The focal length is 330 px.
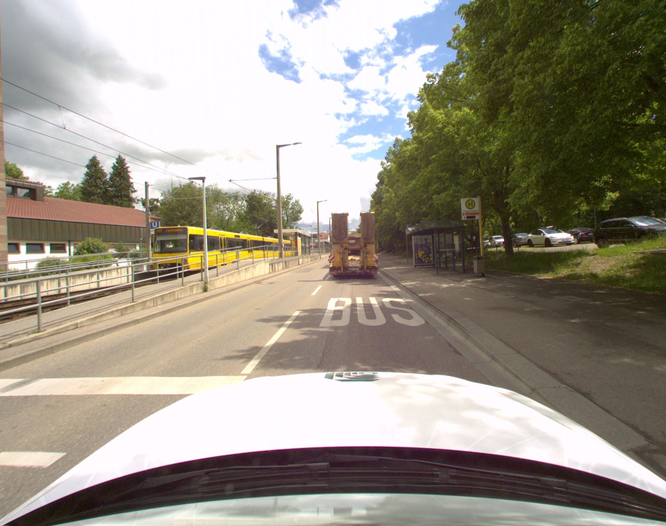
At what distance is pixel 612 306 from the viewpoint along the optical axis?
21.0 feet

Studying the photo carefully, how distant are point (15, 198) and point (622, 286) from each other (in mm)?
43099

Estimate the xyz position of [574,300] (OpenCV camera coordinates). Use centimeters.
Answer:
(549, 84, 723)

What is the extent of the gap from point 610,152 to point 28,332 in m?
12.9

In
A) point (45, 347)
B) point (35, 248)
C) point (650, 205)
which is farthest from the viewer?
point (650, 205)

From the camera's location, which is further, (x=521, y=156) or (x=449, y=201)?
(x=449, y=201)

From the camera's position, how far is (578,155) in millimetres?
6502

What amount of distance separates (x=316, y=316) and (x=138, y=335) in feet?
11.4

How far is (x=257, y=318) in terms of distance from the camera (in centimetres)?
781

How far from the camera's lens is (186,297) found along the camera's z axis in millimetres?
10527

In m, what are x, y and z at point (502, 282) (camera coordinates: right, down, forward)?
(5.94, 0.64, 11.23)

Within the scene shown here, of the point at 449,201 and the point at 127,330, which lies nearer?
the point at 127,330

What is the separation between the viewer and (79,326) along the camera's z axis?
260 inches

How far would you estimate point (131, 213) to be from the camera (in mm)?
41224

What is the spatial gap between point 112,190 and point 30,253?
94.7ft

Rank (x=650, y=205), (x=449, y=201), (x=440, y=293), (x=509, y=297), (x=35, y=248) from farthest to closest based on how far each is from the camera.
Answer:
(x=650, y=205) > (x=35, y=248) > (x=449, y=201) > (x=440, y=293) > (x=509, y=297)

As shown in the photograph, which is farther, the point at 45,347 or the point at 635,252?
the point at 635,252

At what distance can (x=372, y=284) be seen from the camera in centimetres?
1429

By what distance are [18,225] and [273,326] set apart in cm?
2834

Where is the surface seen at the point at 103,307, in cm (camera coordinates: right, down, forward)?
(-521, 99, 776)

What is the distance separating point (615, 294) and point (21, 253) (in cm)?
3438

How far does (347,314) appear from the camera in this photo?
25.7 ft

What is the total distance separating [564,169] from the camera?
304 inches
